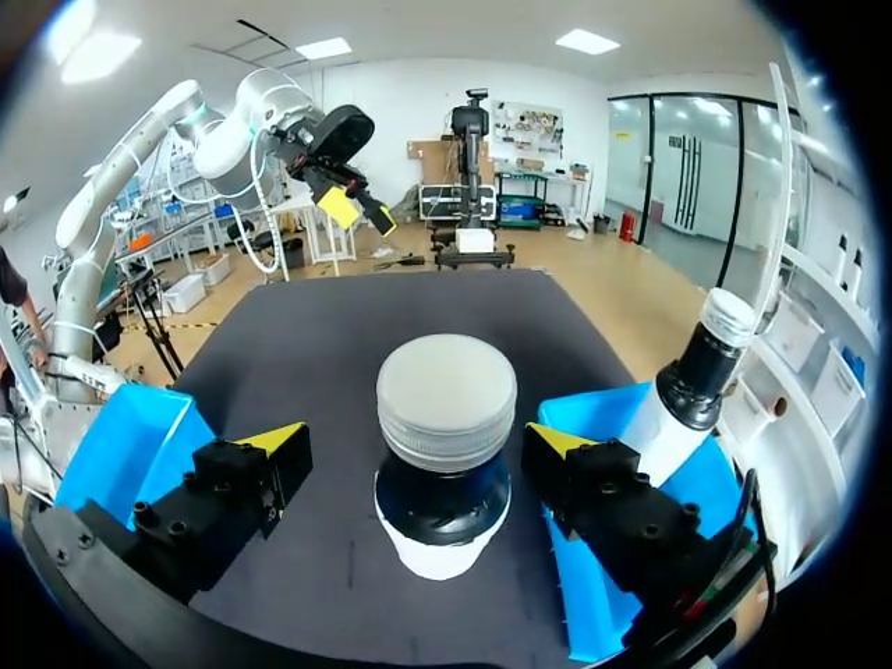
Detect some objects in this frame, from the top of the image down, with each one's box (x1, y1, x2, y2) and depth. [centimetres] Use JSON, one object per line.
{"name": "black tripod", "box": [432, 89, 514, 270], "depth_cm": 191.5}
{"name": "white pegboard", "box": [492, 100, 564, 157], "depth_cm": 344.1}
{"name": "white table", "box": [270, 191, 357, 276], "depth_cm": 285.5}
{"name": "blue storage box", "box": [500, 202, 537, 217], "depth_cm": 367.3}
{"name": "red fire extinguisher", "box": [619, 212, 636, 243], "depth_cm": 339.3}
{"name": "black trash can", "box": [594, 215, 612, 234], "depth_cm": 351.7}
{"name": "black trash can", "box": [283, 238, 305, 269], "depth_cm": 254.8}
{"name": "white storage bin", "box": [203, 254, 231, 287], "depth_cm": 245.9}
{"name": "white storage bin", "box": [163, 273, 206, 314], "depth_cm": 208.4}
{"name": "black bottle with white cap", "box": [374, 334, 517, 581], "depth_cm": 7.1}

